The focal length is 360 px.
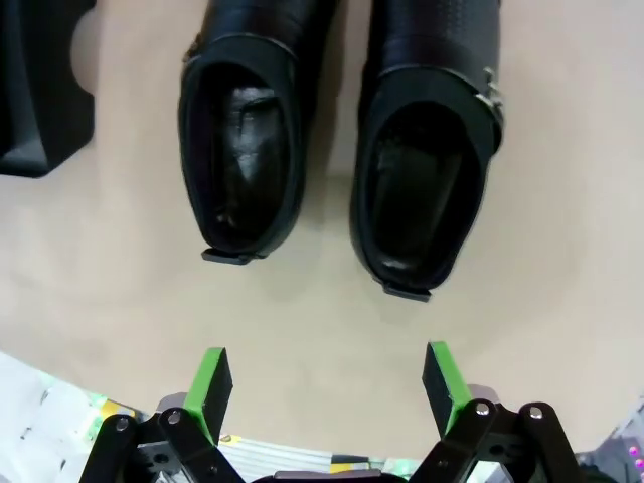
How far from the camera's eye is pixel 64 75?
21.4 cm

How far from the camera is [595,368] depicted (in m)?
0.317

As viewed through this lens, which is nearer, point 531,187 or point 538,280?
point 531,187

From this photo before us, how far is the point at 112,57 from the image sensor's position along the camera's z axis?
238mm

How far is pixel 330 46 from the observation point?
22.5 cm

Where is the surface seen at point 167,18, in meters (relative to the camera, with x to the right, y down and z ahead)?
(-0.117, -0.175, 0.223)

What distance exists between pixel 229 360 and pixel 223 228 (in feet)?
0.680

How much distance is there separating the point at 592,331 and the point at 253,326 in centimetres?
34.5

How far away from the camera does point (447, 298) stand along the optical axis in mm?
299

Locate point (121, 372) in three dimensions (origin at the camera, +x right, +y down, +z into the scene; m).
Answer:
(-0.255, 0.158, 0.400)

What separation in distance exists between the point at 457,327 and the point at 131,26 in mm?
380

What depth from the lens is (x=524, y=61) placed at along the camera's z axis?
0.209 m

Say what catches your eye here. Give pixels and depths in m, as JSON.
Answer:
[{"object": "small metal buckle", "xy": [490, 91], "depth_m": 0.159}, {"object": "desk", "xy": [322, 303], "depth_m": 0.315}, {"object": "stand", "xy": [40, 91], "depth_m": 0.193}]

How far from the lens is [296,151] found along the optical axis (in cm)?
17.7

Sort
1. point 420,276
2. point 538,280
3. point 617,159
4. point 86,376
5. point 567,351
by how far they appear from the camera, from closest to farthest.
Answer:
1. point 420,276
2. point 617,159
3. point 538,280
4. point 567,351
5. point 86,376

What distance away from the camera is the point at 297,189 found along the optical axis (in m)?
0.190

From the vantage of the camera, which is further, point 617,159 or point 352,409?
point 352,409

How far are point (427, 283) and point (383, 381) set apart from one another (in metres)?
0.197
